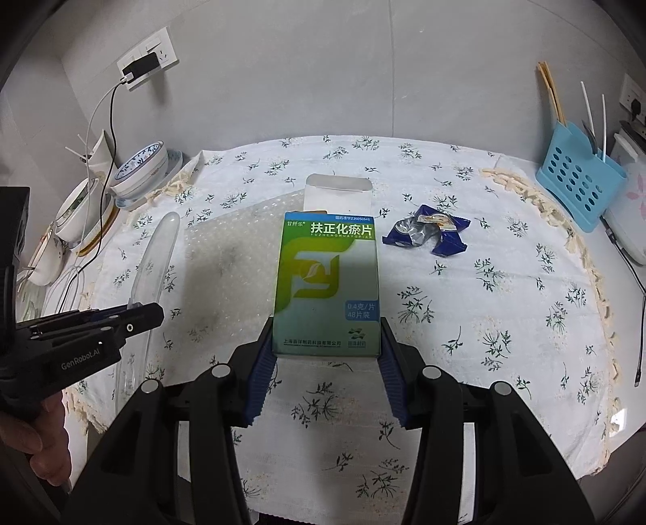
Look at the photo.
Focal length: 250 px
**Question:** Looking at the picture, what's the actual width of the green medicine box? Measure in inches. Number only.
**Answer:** 1.8

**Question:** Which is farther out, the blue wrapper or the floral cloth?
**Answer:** blue wrapper

